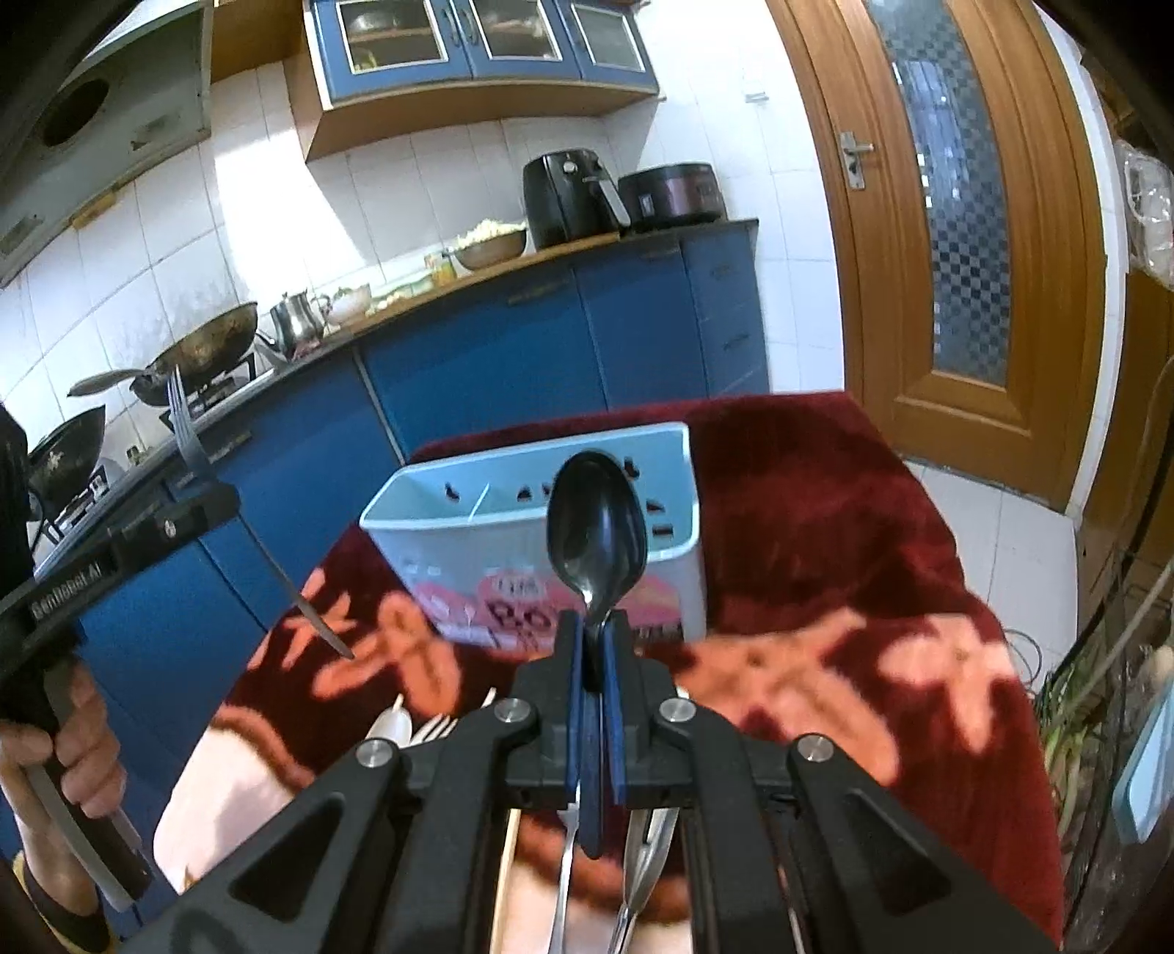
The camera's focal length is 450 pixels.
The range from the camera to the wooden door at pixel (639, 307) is 0.992 m.
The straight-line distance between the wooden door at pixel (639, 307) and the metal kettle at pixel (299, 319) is 0.817 m.
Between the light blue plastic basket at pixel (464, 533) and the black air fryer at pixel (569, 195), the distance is 1.117 m.
